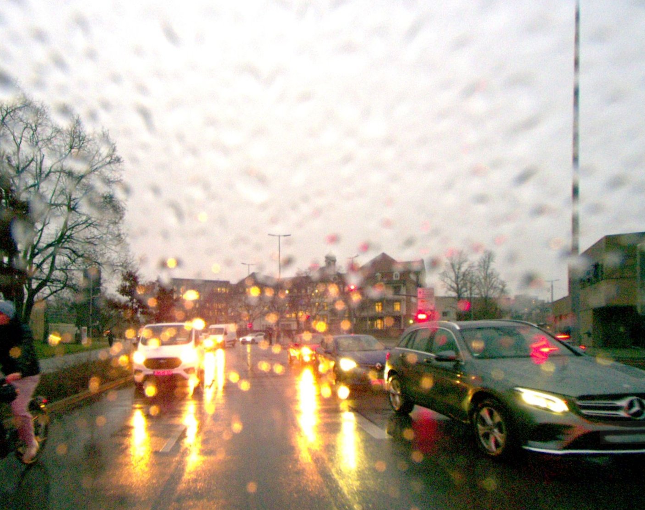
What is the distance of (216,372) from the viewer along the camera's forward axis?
16601 millimetres

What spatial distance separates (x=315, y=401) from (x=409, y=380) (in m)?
3.32

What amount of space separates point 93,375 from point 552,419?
1146 centimetres

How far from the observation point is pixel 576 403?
174 inches

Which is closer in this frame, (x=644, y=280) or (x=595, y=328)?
(x=644, y=280)

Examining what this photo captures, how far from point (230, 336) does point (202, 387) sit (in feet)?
102

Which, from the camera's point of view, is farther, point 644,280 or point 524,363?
point 644,280

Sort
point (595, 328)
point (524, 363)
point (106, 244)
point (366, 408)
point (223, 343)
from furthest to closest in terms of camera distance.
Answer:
point (223, 343) → point (595, 328) → point (106, 244) → point (366, 408) → point (524, 363)

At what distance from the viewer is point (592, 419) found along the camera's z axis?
4.29 metres

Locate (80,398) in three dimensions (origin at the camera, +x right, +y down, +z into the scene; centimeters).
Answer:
(-613, 352, 919)

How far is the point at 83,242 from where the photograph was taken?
29.1m

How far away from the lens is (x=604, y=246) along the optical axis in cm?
3288

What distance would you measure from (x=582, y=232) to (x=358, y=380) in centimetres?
779

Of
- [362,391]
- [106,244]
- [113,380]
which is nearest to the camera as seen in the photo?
[362,391]

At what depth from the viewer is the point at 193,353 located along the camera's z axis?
11.6m

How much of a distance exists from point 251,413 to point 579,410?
18.9ft

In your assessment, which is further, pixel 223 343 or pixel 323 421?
pixel 223 343

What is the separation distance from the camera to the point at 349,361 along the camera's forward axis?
10.6 m

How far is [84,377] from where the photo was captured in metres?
11.1

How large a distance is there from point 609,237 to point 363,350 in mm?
27728

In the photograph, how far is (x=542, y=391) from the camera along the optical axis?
455 cm

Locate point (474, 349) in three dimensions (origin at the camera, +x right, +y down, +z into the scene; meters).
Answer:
(2.58, 1.71, 7.74)

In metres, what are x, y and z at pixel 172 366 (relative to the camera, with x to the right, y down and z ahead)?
(-4.27, 3.09, 10.92)
